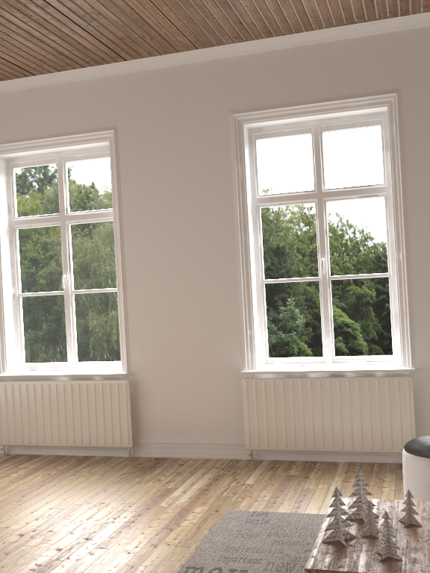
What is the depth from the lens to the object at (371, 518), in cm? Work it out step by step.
Edges: (369, 499), (364, 536)
Physical size parallel to the image plane ~ 14.6 cm
Apparent size = sqrt((369 - 364)**2 + (536 - 499)**2) = 37 px
Focal length ~ 660 px
Depth = focal length * physical size / apparent size = 660 * 14.6 / 37 = 260.4 cm
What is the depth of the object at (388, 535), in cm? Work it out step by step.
Edges: (386, 510), (400, 560)
Physical size parallel to the image plane ~ 18.8 cm
Apparent size = sqrt((400 - 386)**2 + (560 - 510)**2) = 52 px
Depth = focal length * physical size / apparent size = 660 * 18.8 / 52 = 238.6 cm
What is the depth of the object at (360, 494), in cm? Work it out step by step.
Edges: (360, 469), (348, 519)
Physical size parallel to the image plane ~ 21.7 cm
Apparent size = sqrt((360 - 348)**2 + (519 - 469)**2) = 51 px
Depth = focal length * physical size / apparent size = 660 * 21.7 / 51 = 280.8 cm
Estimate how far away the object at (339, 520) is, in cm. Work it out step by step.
Edges: (336, 487), (326, 543)
Physical size parallel to the image plane ~ 22.0 cm
Apparent size = sqrt((336 - 326)**2 + (543 - 487)**2) = 57 px
Depth = focal length * physical size / apparent size = 660 * 22.0 / 57 = 254.7 cm
